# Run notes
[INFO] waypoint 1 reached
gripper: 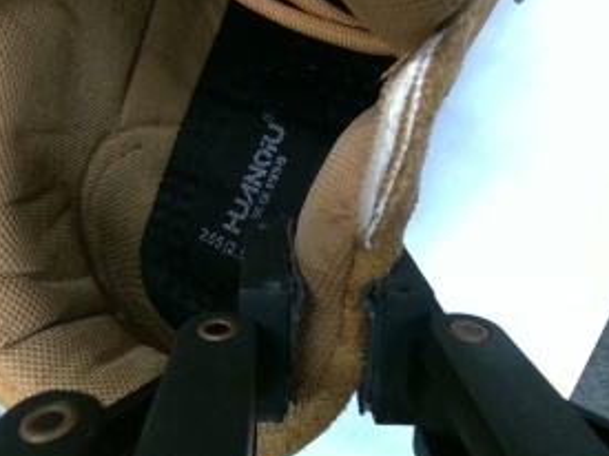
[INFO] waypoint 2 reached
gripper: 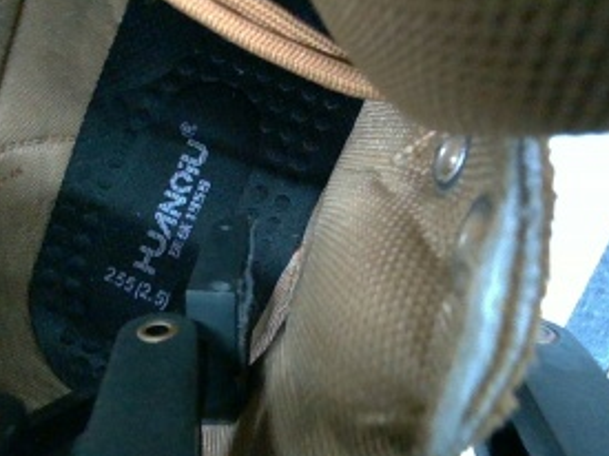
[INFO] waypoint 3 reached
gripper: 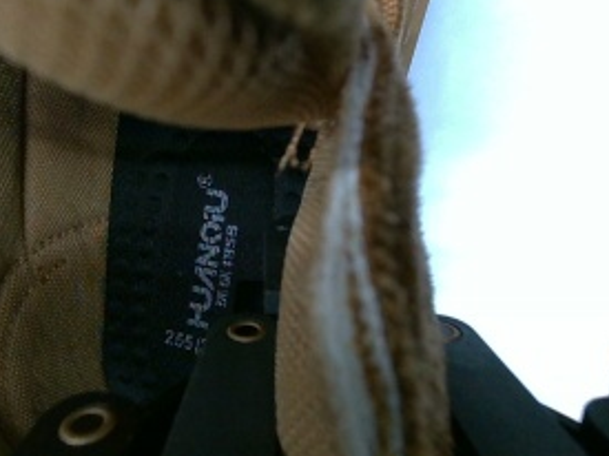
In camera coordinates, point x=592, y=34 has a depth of 20 cm.
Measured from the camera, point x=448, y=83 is 21 cm away.
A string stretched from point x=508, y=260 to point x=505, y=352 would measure 5 cm.
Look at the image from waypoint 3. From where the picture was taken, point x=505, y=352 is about 24 cm away.
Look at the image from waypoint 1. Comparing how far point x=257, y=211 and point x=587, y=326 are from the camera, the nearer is point x=257, y=211.
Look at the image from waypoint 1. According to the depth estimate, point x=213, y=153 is 19 cm from the camera.
